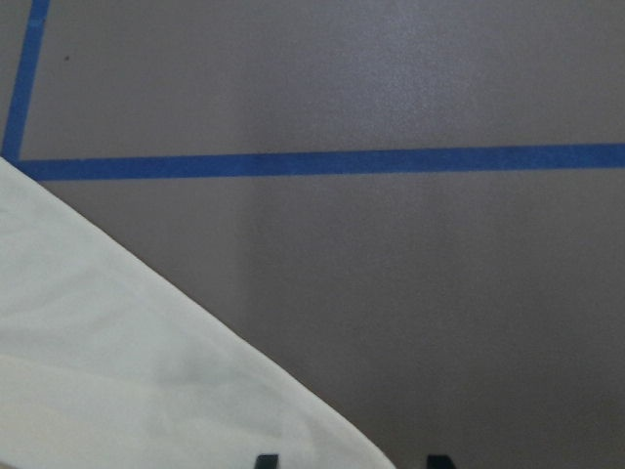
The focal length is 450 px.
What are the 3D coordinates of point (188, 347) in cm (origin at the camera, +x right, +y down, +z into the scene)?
(-4.9, 4.5, 17.8)

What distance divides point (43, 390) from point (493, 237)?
0.19 m

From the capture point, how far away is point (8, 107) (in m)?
0.21

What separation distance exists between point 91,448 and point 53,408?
0.90 inches

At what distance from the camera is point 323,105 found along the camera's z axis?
0.20 metres

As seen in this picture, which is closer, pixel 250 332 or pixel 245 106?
pixel 250 332

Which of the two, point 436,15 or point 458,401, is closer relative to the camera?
point 458,401

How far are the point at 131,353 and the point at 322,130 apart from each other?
120 mm

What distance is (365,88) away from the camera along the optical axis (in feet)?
0.64

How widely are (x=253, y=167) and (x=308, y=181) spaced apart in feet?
0.08

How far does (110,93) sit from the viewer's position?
8.27 inches

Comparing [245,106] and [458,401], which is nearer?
[458,401]

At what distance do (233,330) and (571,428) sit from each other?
0.417 feet

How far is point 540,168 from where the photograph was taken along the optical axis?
0.18 metres

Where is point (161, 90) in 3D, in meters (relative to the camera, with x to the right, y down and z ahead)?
(-0.070, -0.065, 0.207)

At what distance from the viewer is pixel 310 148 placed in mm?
192

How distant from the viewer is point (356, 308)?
175 mm

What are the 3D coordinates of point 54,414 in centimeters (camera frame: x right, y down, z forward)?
(-10.3, 7.2, 17.8)

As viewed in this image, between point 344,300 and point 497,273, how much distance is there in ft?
0.19

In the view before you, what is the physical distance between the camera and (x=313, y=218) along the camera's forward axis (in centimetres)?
18.5

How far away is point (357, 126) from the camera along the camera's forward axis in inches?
7.55
